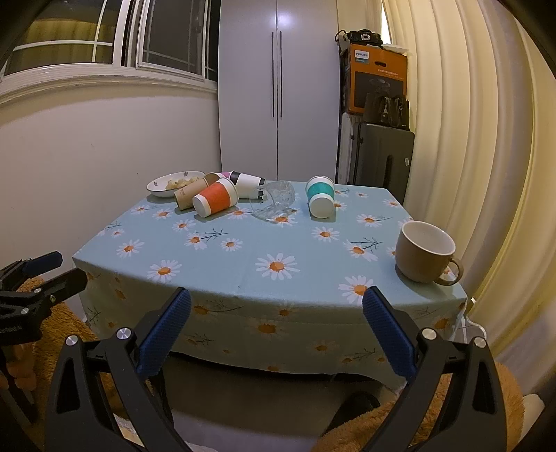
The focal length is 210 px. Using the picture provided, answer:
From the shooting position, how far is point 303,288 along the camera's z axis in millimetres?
287

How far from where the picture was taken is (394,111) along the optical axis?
0.997 metres

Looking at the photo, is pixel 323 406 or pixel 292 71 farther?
pixel 292 71

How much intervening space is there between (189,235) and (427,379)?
43.0cm

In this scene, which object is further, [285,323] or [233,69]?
[233,69]

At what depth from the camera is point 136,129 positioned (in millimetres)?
770

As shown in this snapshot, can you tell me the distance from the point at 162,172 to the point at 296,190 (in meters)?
0.838

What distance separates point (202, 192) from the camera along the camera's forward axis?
1.513ft

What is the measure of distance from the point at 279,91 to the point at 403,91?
0.958m

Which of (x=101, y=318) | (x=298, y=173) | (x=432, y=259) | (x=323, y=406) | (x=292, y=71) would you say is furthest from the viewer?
(x=298, y=173)

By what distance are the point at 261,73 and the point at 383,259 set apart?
171.3 centimetres

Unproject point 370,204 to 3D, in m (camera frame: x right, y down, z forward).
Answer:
(0.260, -0.072, 0.540)

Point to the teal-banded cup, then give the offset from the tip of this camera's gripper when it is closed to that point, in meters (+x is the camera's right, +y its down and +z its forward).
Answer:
(320, 200), offset (0.095, -0.101, 0.313)

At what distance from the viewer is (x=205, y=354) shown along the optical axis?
15.03 inches

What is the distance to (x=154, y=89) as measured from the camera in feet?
2.626

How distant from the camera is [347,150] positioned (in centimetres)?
146.3

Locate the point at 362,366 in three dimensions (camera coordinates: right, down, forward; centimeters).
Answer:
(16.5, 25.5, 31.9)

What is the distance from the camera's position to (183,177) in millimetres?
717
